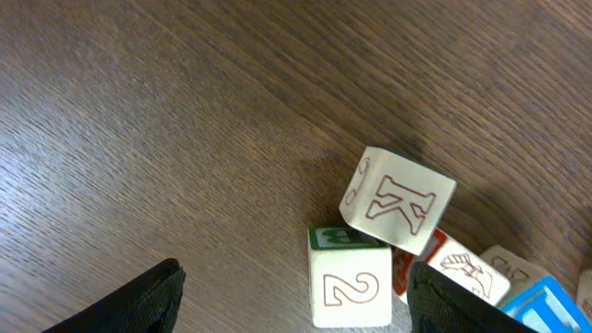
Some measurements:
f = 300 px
Which side edge of the image, right or left, would the blue-faced block near (543, 308) reach first if pushed sideways along the shortest route out?
1) left
2) right
2) right
If the image is rotated 180 degrees, which side of the blue-faced block near (543, 308) does the pale block near (447, 255) end up on: right or left?
1) left
2) right
2) right
